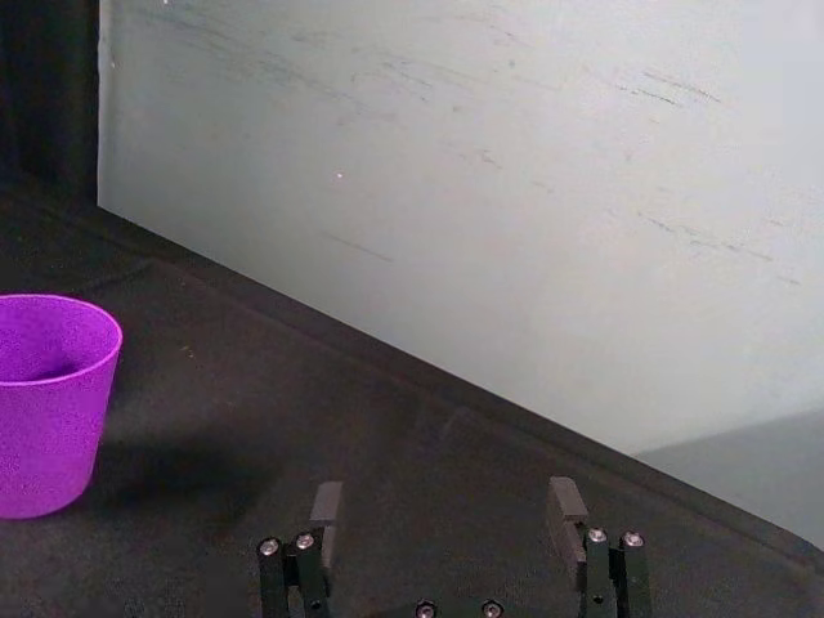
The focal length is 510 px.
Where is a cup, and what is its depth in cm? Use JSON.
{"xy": [61, 341], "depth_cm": 23.5}
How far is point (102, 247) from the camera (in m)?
0.430
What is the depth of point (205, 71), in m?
0.726
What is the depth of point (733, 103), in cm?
54.7
